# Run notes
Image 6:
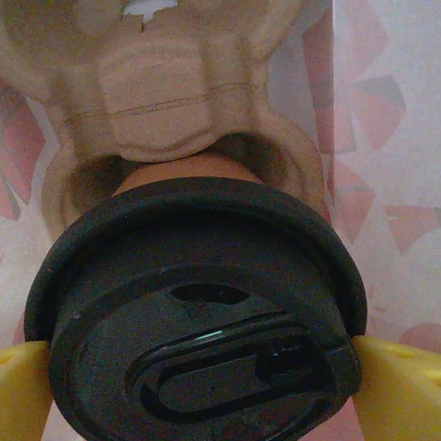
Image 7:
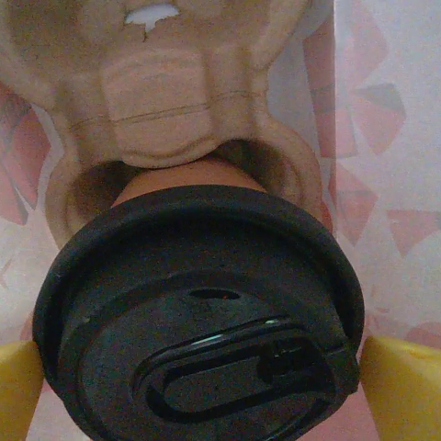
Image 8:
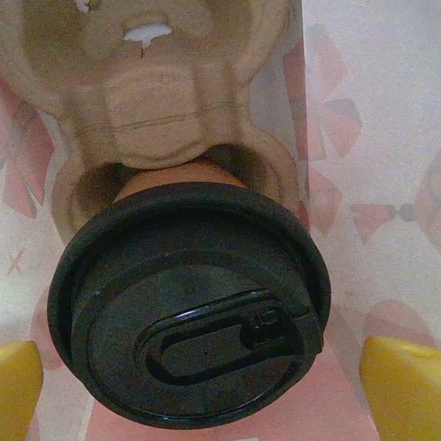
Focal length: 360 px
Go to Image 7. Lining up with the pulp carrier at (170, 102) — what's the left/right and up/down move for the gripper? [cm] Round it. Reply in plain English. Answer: Jog 1 centimetre left and 6 centimetres up.
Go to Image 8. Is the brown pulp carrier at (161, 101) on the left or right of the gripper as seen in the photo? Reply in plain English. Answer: Should be left.
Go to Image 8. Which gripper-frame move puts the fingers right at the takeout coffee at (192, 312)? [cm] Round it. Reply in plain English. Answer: 0 centimetres left, 2 centimetres up and 0 centimetres back, relative to the hand.
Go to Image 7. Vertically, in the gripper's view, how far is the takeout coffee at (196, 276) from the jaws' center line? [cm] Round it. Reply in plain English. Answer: Just 3 centimetres up.
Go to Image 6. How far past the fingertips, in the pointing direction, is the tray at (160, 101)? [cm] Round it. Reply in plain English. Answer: 4 centimetres in the pointing direction.
